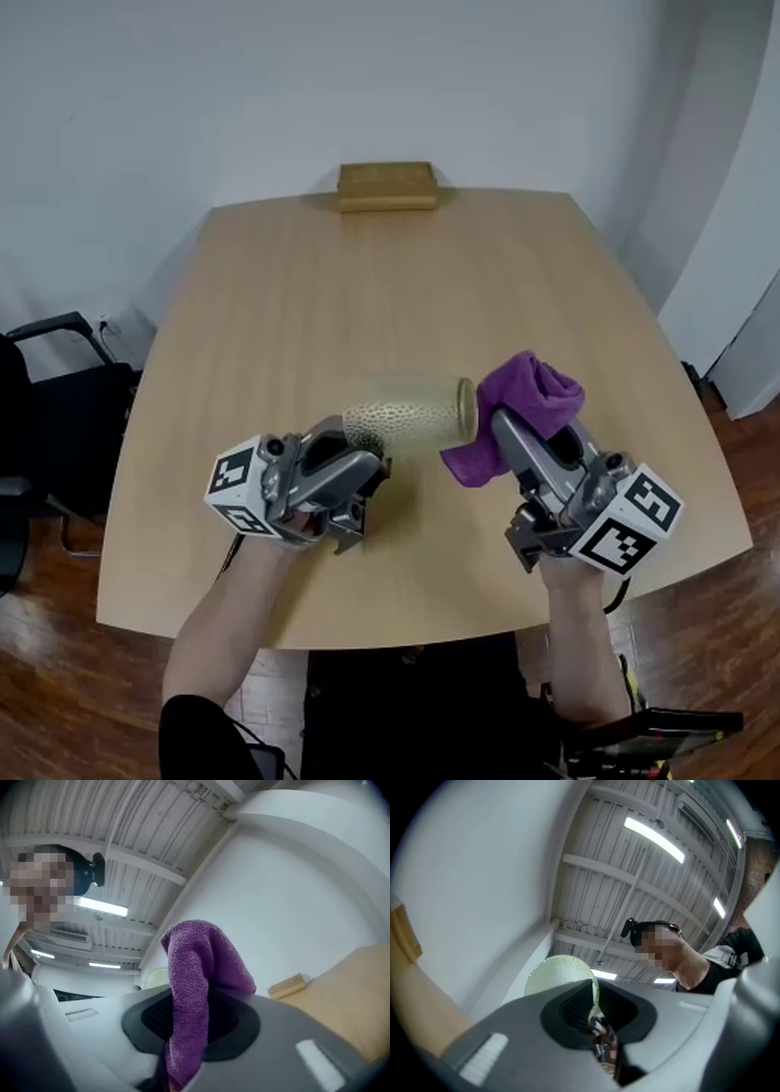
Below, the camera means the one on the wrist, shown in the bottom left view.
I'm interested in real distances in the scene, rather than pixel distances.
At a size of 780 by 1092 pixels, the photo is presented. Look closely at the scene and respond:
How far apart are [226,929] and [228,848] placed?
107.4 centimetres

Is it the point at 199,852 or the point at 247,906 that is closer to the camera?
the point at 247,906

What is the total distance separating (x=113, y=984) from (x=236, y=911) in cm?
453.4

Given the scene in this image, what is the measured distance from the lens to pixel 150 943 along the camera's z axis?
8.642 ft

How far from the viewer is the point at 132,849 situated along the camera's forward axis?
43.15 inches

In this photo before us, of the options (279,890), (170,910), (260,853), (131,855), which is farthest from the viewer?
(170,910)

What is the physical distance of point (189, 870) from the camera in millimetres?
1516

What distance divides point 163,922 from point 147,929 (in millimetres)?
643

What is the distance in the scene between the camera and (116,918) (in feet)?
6.687

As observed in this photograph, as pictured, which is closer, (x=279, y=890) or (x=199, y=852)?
(x=279, y=890)

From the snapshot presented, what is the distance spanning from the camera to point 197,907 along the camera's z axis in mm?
1408

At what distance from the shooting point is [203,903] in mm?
1327

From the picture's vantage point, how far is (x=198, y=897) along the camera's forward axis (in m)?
1.412

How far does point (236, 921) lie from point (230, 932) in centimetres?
12.0

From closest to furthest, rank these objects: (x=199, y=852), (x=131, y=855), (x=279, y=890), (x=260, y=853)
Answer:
(x=279, y=890) → (x=260, y=853) → (x=131, y=855) → (x=199, y=852)

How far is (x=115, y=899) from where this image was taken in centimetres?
167.1

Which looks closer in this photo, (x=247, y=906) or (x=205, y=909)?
(x=247, y=906)

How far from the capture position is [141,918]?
228.9cm

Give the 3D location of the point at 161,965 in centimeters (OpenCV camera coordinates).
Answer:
(-75.6, 66.5, 217.0)

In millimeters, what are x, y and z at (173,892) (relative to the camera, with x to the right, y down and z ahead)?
(-429, -846, 1881)

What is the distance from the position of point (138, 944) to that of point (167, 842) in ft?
9.704

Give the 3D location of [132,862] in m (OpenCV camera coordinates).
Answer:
(-0.843, -1.000, 1.074)

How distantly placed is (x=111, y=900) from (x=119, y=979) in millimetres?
3106
